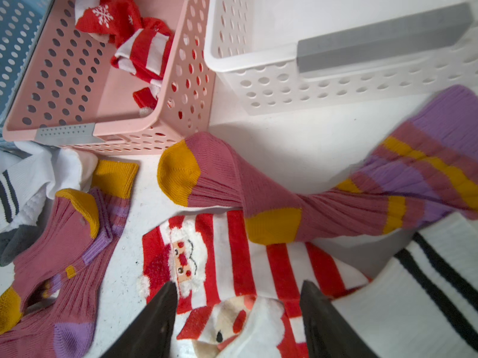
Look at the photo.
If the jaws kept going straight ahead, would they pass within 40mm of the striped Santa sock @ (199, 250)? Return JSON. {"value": false}
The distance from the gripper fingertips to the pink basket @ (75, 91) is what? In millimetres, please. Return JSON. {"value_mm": 329}
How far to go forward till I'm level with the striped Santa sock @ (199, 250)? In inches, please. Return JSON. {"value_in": 2.9}
